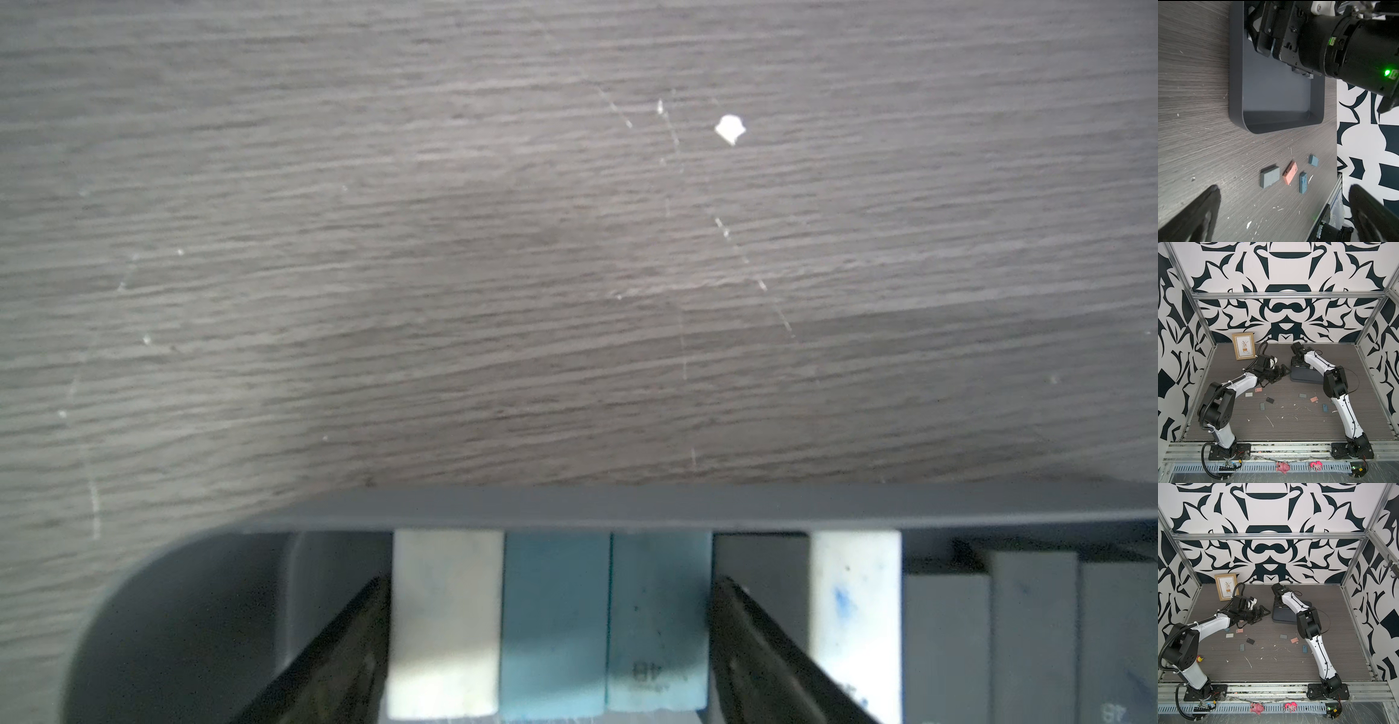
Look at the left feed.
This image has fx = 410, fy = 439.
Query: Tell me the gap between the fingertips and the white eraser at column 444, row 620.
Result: It's 2.8 cm.
